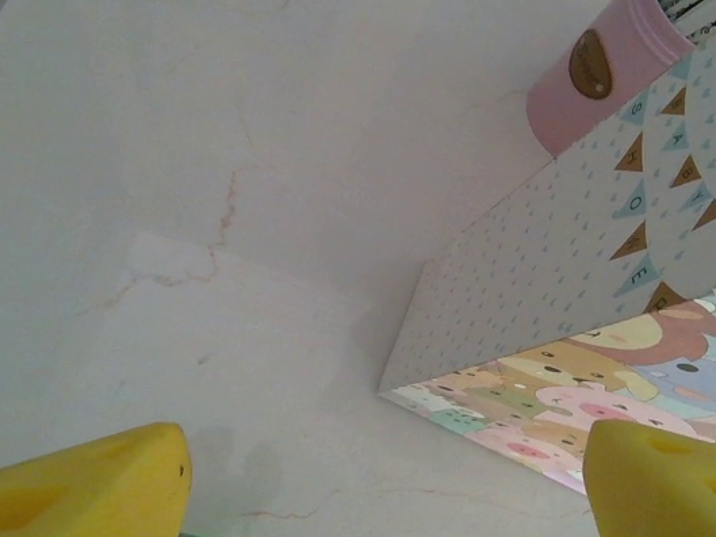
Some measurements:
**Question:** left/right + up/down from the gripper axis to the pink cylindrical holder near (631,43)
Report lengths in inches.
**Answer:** right by 6.9in / up by 1.6in

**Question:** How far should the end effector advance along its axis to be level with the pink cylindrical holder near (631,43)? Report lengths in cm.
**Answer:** 33.1cm

